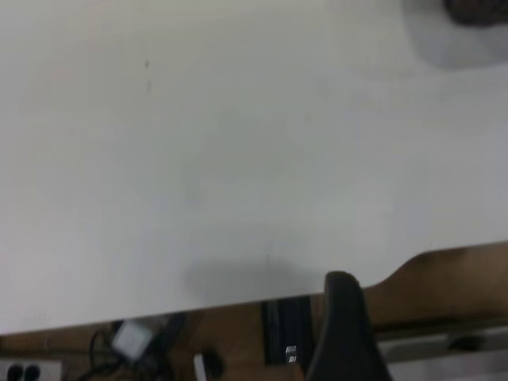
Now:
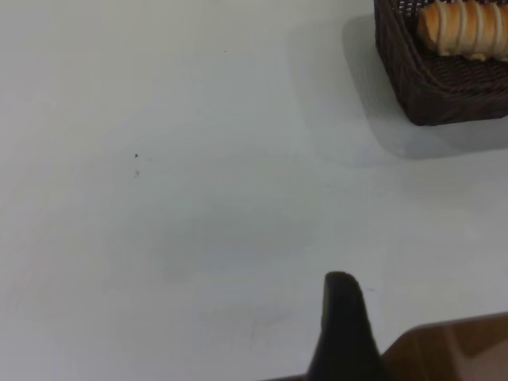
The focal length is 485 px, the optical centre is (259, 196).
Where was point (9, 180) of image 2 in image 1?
[16, 89]
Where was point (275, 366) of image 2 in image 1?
[287, 284]
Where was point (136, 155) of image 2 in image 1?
[146, 61]
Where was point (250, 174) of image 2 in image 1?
[268, 85]
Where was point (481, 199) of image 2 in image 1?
out of view
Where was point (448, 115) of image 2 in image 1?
[496, 20]
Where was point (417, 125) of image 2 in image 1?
[461, 23]
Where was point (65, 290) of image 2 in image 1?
[88, 208]
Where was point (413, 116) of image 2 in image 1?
[457, 16]
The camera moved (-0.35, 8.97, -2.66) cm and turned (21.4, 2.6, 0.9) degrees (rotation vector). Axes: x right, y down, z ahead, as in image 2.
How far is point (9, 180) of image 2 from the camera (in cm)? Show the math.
In image 1: (16, 89)
Lens distortion: small
With the camera's turn undone = (16, 89) rotated by (-21.4, -2.6, -0.9) degrees = (-10, 276)
Parallax in y = 276 − 180 = 96 px
Pixels from centre = 276 − 196 = 80 px
Depth = (focal length × move down − pixels from centre × move ahead) ÷ parallax = (485 × 8.97 − 80 × (-2.66)) ÷ 96 = (4350.45 − (-212.8)) ÷ 96 = 4563.25 ÷ 96 = 47.5 cm
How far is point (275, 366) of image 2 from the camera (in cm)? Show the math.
In image 1: (287, 284)
Lens distortion: small
With the camera's turn undone = (287, 284) rotated by (-21.4, -2.6, -0.9) degrees = (271, 495)
Parallax in y = 495 − 366 = 129 px
Pixels from centre = 495 − 196 = 299 px
Depth = (focal length × move down − pixels from centre × move ahead) ÷ parallax = (485 × 8.97 − 299 × (-2.66)) ÷ 129 = (4350.45 − (-795.34)) ÷ 129 = 5145.79 ÷ 129 = 39.9 cm
